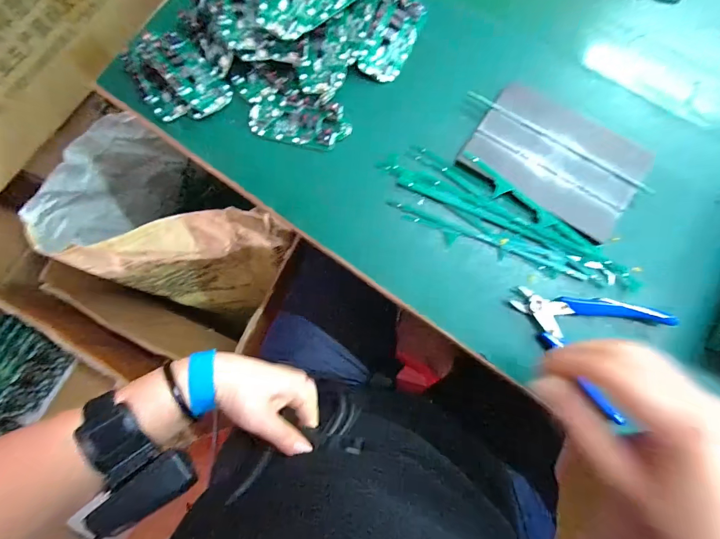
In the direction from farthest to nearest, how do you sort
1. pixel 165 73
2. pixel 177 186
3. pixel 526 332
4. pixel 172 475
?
pixel 177 186
pixel 165 73
pixel 526 332
pixel 172 475

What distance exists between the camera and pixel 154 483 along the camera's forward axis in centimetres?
26.1

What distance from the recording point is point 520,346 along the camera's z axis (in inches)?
12.30

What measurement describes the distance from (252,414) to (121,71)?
38.6 centimetres

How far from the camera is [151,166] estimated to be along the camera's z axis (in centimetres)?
64.1

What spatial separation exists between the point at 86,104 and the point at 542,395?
2.193ft

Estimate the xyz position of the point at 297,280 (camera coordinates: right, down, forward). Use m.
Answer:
(-0.098, 0.017, 0.541)

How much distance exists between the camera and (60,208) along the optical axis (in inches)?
20.77

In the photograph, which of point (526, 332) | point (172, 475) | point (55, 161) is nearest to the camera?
point (172, 475)

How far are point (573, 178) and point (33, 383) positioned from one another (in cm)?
91.3

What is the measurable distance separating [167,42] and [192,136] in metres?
0.095

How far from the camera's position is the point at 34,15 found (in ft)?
1.358

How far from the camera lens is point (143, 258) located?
1.757ft

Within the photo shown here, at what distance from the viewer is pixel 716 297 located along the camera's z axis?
305mm

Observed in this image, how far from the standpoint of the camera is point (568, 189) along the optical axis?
12.47 inches

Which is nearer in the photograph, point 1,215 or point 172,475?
point 172,475

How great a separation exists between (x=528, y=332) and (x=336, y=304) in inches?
11.50

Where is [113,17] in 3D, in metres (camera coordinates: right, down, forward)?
(-0.357, -0.364, 0.498)

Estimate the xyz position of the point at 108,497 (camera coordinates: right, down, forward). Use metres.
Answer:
(-0.185, 0.168, 0.254)

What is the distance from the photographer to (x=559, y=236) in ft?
1.020

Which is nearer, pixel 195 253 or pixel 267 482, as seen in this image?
pixel 267 482

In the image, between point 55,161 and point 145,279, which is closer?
point 55,161

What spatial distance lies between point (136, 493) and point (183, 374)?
8.7cm
